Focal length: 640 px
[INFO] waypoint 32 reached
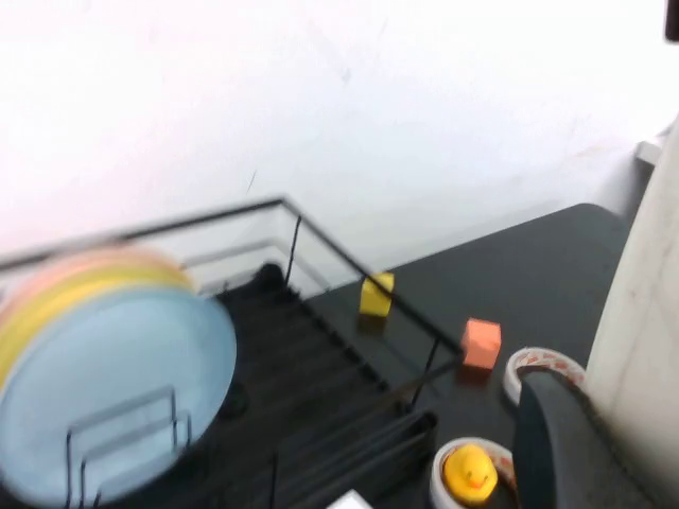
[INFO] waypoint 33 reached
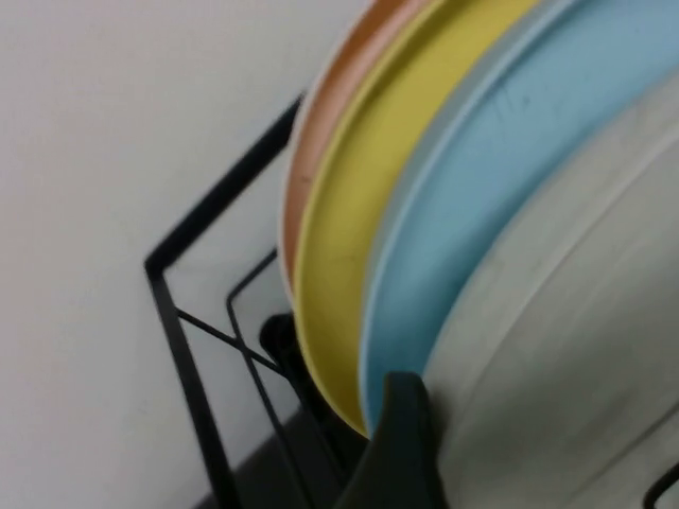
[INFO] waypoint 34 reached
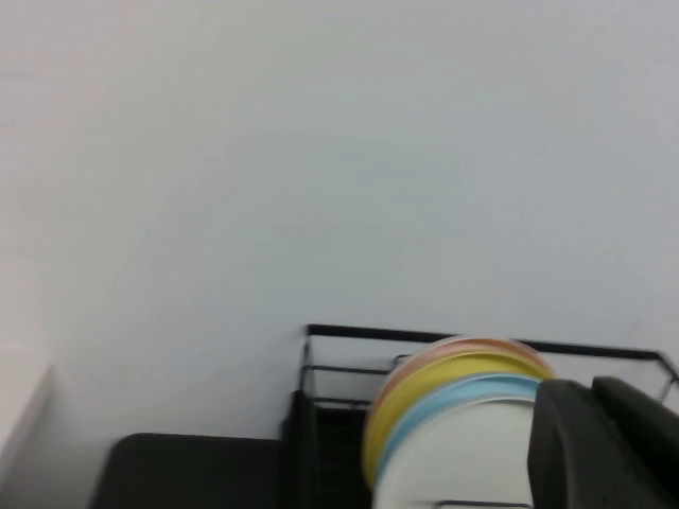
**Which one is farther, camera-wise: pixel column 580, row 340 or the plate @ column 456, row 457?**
pixel column 580, row 340

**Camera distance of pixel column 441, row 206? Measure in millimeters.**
around 637 mm

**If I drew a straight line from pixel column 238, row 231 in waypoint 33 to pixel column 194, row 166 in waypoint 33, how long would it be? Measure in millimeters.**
around 46 mm

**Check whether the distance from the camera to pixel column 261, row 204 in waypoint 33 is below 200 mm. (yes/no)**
no

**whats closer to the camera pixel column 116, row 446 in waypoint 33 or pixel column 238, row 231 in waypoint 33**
pixel column 238, row 231 in waypoint 33

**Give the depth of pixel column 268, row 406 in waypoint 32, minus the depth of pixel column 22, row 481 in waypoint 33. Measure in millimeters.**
248 mm

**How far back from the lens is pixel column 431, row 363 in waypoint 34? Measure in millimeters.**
around 571 mm

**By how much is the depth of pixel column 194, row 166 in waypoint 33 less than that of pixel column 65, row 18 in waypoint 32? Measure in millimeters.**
195 mm

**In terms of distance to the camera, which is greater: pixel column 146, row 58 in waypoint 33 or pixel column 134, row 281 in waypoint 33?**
pixel column 134, row 281 in waypoint 33

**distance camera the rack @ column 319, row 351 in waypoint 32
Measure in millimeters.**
around 706 mm

